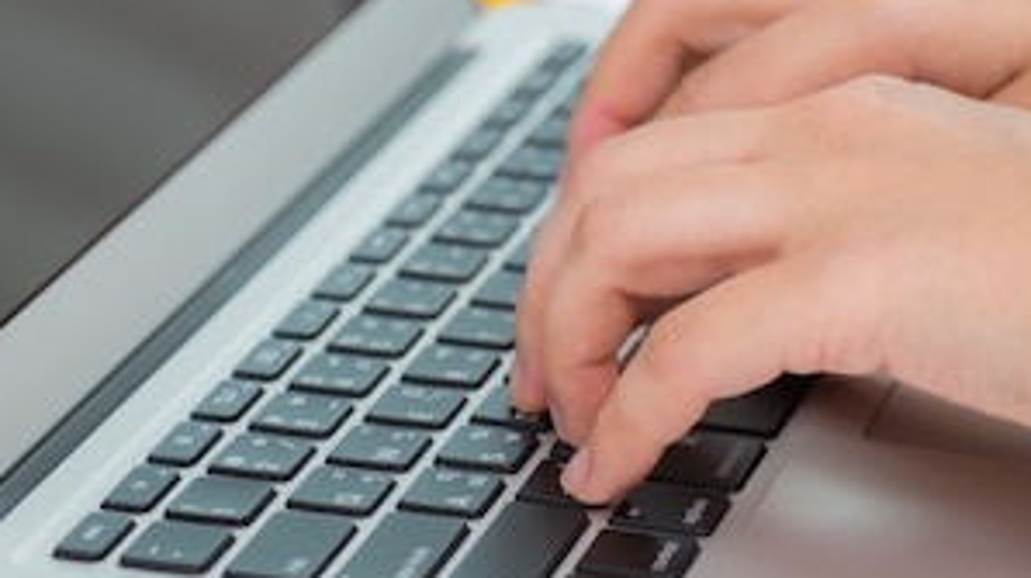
lens-to-laptop keyboard distance (inches) = 32.8
